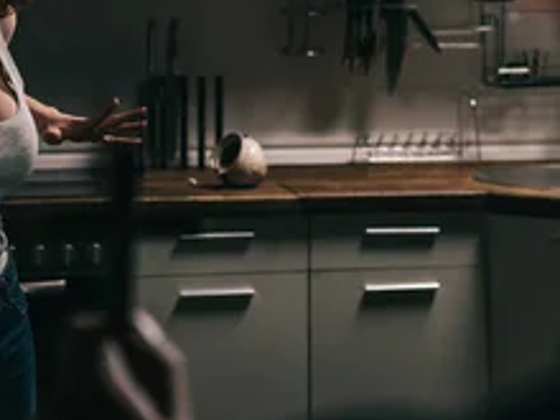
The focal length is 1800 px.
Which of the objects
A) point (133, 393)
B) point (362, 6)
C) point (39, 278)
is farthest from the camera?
point (362, 6)

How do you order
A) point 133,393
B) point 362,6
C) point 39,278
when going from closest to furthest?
1. point 133,393
2. point 39,278
3. point 362,6

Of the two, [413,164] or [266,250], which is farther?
[413,164]

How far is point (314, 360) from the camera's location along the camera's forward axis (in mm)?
3938

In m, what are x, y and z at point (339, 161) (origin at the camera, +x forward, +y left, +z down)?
(4.56, -0.15, -0.12)

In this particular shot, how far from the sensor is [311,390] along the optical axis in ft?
13.0

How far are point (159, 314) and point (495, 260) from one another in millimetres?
752

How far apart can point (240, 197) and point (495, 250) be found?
0.59 m

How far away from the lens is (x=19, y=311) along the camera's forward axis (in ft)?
7.91

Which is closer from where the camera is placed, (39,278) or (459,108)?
(39,278)

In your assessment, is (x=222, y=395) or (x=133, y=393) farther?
(x=222, y=395)

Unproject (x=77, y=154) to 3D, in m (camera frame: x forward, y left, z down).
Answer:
(4.08, 0.46, -0.13)

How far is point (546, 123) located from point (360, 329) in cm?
98

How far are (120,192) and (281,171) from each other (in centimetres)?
329

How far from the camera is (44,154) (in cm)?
411

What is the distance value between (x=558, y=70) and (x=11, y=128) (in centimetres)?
249

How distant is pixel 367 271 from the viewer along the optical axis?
3.92 metres

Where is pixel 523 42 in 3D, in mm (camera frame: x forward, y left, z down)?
(4570, -613, -425)

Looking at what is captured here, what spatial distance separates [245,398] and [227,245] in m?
0.34

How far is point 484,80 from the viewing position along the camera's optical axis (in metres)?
4.59

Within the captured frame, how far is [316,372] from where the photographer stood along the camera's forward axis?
394 cm

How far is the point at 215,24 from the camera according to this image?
14.6 feet

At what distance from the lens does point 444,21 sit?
4582 mm
